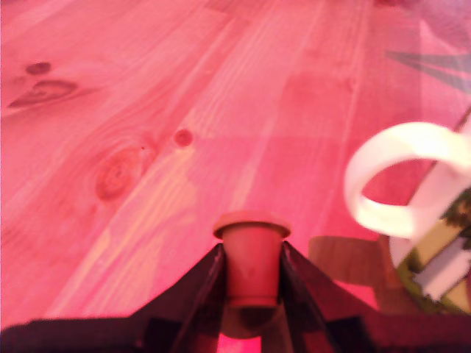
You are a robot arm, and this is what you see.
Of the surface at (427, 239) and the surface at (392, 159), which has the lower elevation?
It's the surface at (427, 239).
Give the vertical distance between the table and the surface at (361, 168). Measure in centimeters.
Its height is 5.3 cm.
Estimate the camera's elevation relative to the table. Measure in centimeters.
The camera is at 13.5 cm.
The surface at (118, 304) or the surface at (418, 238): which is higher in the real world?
It's the surface at (418, 238).
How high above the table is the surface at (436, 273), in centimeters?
Its height is 2.6 cm.
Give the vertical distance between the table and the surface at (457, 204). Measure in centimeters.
It's 5.3 cm up.
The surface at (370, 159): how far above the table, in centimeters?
It's 5.7 cm up.
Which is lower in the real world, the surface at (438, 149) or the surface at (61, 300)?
It's the surface at (61, 300).
